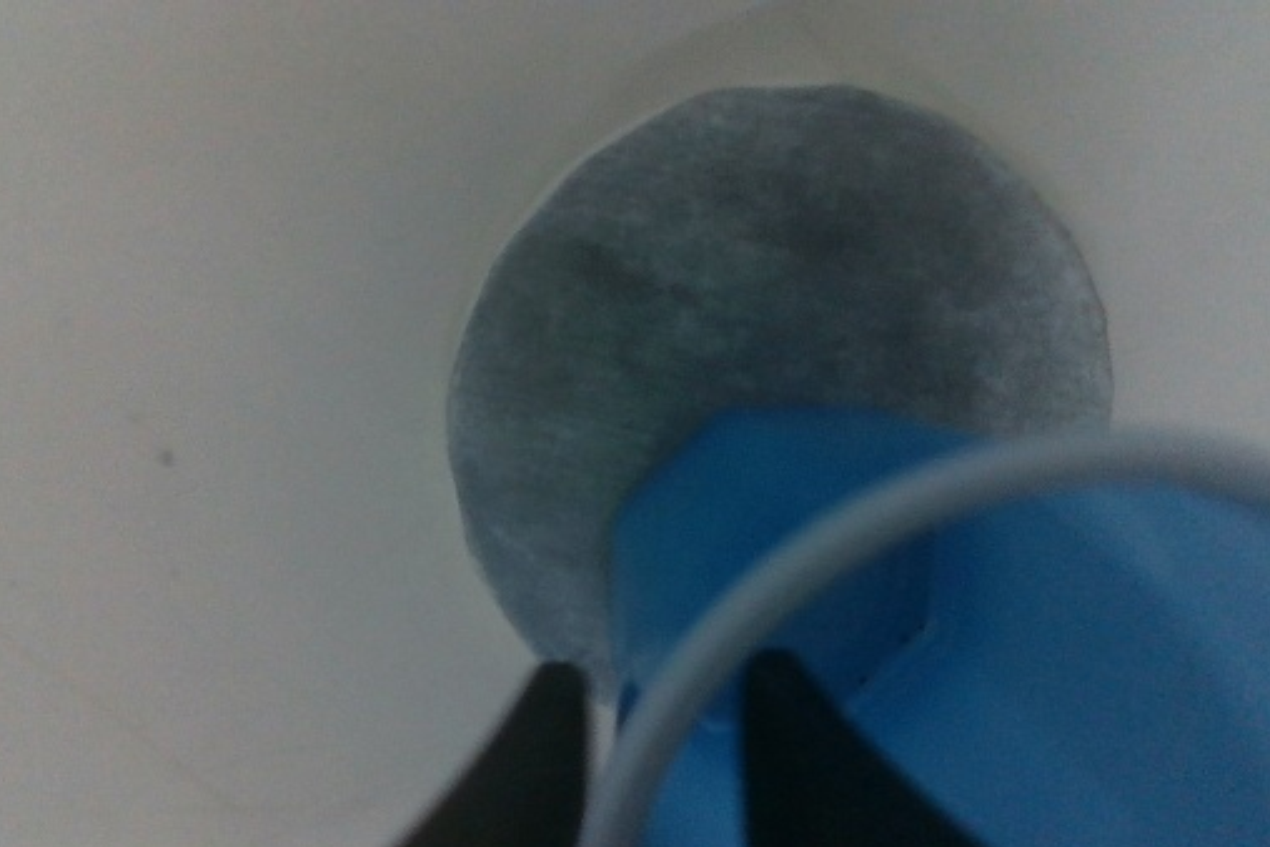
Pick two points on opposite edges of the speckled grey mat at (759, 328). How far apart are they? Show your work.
True span ≈ 8.4 cm
Edge pixels: (456, 487), (1029, 188)
Apparent span = sqrt((1029 - 456)^2 + (487 - 188)^2) = 646 px
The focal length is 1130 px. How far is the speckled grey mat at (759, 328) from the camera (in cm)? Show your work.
Depth = focal length * true span / apparent span = 1130 * 8.4 / 646 = 14.7 cm
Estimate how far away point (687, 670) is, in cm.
15.3
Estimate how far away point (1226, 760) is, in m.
0.17
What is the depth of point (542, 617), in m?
0.15
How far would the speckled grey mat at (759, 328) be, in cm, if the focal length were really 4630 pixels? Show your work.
Depth = focal length * true span / apparent span = 4630 * 8.4 / 646 = 60.2 cm
